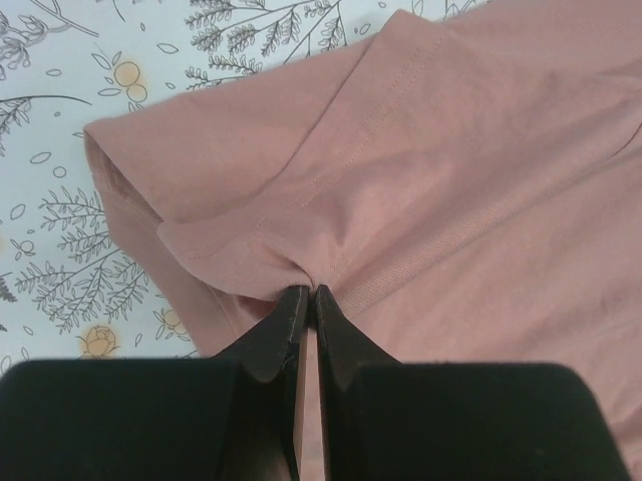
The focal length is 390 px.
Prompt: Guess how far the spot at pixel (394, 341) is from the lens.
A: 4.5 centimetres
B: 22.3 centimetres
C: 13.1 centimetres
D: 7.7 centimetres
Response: B: 22.3 centimetres

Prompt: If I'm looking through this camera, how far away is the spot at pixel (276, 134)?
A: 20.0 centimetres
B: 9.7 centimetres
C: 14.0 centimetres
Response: A: 20.0 centimetres

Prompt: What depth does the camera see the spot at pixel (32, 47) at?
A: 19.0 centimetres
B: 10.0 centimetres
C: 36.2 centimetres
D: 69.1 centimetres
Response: A: 19.0 centimetres

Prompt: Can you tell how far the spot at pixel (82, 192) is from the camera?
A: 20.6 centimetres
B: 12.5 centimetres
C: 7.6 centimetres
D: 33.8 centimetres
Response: A: 20.6 centimetres

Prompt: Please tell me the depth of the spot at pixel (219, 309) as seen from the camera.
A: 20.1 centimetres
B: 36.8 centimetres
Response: A: 20.1 centimetres

